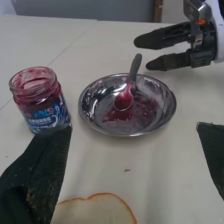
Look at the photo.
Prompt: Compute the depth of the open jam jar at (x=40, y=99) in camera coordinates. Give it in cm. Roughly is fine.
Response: Looks like 20 cm.

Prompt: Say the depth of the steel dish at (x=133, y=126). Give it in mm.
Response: I'd say 246 mm.

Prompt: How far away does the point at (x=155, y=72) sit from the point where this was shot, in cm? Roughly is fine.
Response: About 34 cm.

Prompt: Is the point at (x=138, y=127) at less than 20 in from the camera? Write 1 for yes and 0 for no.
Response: 1

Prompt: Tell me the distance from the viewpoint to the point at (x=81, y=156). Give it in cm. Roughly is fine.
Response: About 22 cm from the camera.

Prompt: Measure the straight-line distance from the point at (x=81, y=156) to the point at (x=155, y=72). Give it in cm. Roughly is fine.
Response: I get 21 cm.

